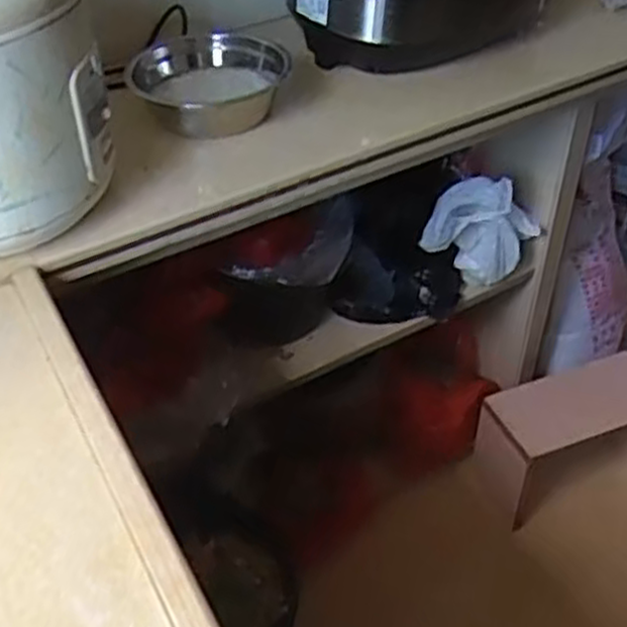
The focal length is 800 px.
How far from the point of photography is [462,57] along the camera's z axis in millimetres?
980

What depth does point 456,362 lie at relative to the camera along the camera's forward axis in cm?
149.4

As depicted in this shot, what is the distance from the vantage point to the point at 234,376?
104.7 cm

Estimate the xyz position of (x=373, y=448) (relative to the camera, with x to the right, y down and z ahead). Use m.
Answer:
(0.100, 0.231, 1.423)

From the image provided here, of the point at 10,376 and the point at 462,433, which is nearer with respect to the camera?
the point at 10,376

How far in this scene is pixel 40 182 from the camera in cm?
69.1

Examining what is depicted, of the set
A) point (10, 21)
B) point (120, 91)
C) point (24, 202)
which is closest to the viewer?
point (10, 21)

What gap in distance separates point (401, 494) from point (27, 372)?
2.948 ft

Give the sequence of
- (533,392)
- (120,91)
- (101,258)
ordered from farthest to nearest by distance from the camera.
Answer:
(533,392), (120,91), (101,258)

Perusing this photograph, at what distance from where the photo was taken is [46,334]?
678mm

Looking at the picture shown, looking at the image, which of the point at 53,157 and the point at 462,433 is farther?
the point at 462,433

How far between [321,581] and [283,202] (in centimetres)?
74.9

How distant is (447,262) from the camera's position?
1233 mm

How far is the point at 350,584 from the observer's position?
137.7 cm

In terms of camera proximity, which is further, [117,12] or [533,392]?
[533,392]

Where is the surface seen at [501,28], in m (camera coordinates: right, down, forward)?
(0.240, -0.365, 1.024)

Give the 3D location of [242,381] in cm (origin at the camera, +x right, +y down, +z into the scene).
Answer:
(-9.4, 8.7, 105.6)

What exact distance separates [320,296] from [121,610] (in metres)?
0.741

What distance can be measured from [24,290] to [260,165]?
13.41 inches

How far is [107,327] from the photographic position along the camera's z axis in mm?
930

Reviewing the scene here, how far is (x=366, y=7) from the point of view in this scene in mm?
905

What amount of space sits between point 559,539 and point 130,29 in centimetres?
106.6

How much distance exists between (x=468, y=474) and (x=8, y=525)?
100.7 cm
